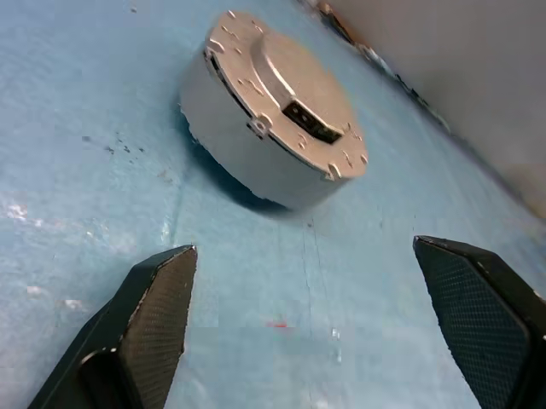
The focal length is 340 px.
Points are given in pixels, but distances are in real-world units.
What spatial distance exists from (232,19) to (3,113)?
0.10 metres

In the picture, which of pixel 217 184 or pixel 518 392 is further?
pixel 217 184

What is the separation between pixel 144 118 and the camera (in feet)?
0.48

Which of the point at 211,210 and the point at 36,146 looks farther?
the point at 211,210

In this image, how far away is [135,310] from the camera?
6.5 centimetres

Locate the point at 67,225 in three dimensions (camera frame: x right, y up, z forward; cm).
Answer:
(-6.3, -0.6, 10.3)

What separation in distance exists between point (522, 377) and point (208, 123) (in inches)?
4.77

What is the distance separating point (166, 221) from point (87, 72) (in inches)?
2.84

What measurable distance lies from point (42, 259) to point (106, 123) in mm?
60

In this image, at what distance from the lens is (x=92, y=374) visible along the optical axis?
58 mm

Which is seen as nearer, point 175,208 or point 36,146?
point 36,146

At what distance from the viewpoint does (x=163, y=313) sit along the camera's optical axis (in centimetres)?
7.7

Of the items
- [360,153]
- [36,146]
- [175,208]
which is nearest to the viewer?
[36,146]

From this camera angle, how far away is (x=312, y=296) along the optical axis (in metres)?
0.16

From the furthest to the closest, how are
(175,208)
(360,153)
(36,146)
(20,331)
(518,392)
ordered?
1. (360,153)
2. (175,208)
3. (36,146)
4. (20,331)
5. (518,392)

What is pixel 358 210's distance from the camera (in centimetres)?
22.8

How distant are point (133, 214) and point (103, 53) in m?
0.08

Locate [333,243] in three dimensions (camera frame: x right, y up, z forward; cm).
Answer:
(3.4, -2.1, 19.0)

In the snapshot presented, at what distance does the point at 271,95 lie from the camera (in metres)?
0.14

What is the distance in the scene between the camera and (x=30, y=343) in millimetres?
82

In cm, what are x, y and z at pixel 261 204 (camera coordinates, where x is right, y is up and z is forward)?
(-0.6, 0.1, 16.5)

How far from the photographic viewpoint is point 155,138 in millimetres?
144
